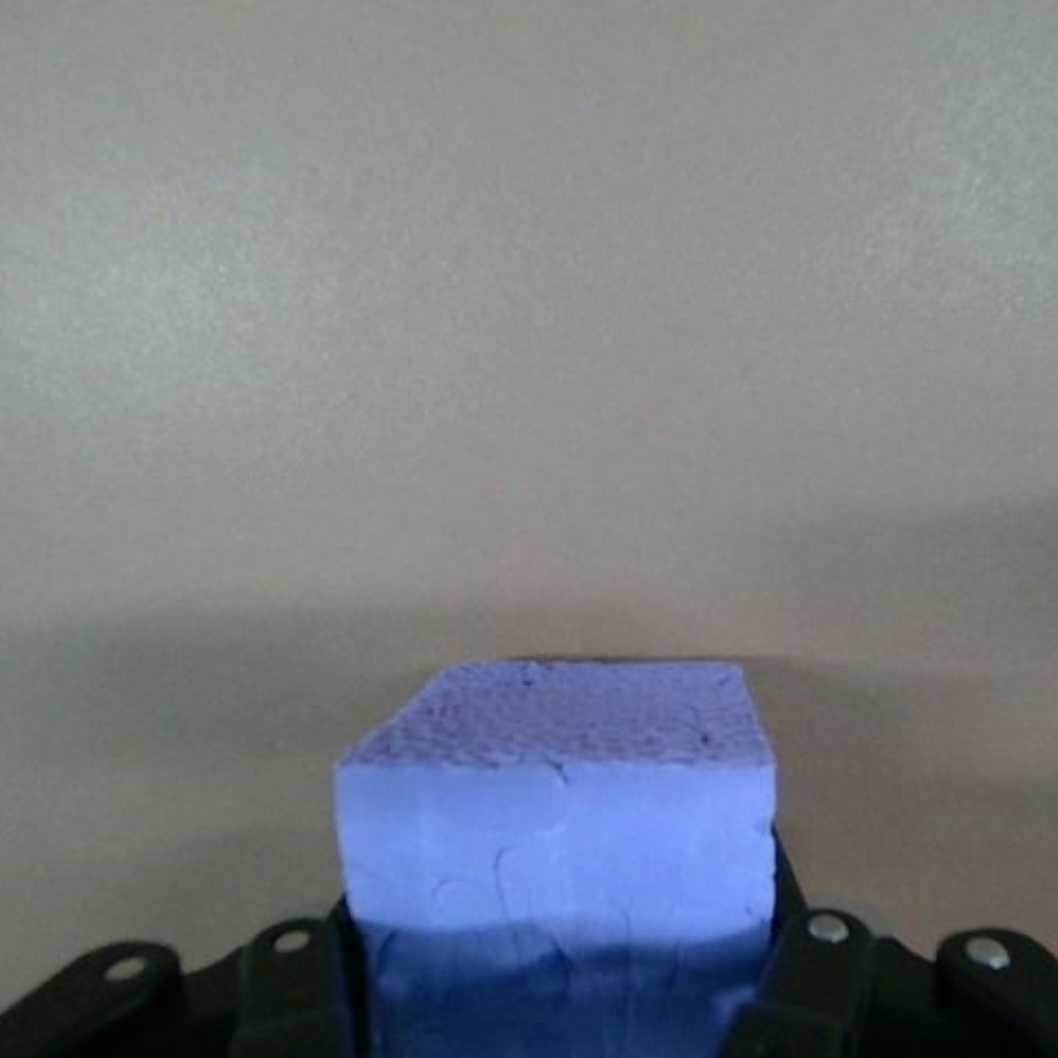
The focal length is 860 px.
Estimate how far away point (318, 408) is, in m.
0.183
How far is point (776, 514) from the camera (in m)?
0.180
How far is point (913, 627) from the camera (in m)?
0.182
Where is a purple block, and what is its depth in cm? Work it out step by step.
Position in the image: (556, 838)
Edges: (342, 859), (772, 859)
Size in pixels = 772 − 342 = 430 px
True size ≈ 5.8 cm
Depth = focal length × true size ÷ size in pixels = 860 × 5.8 ÷ 430 = 11.6 cm
